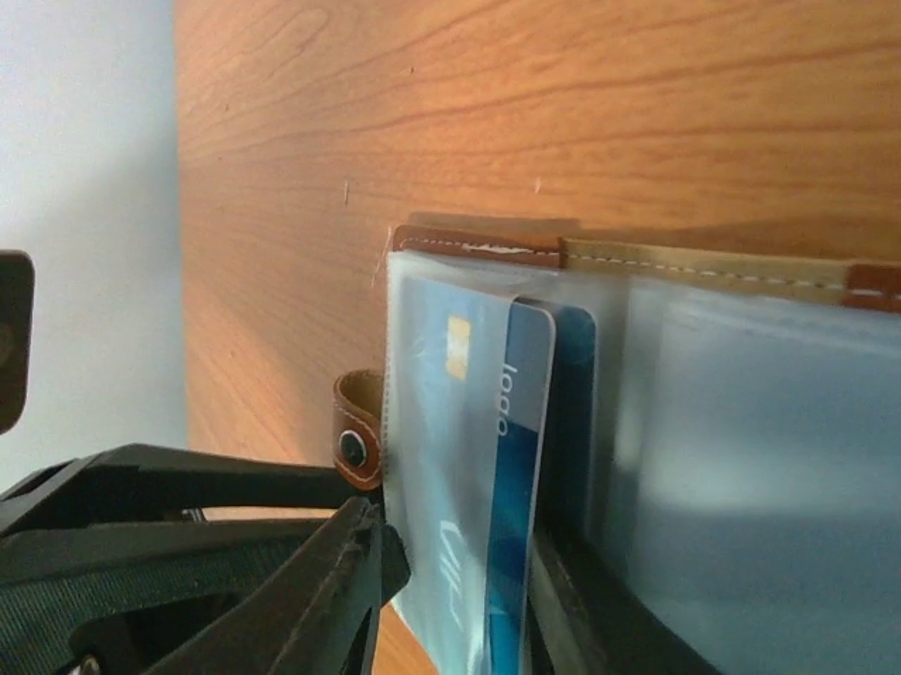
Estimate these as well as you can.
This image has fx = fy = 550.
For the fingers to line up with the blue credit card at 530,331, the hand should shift 1.0 cm to the right.
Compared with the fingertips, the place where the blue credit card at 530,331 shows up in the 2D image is higher.
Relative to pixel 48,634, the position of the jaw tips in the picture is higher.
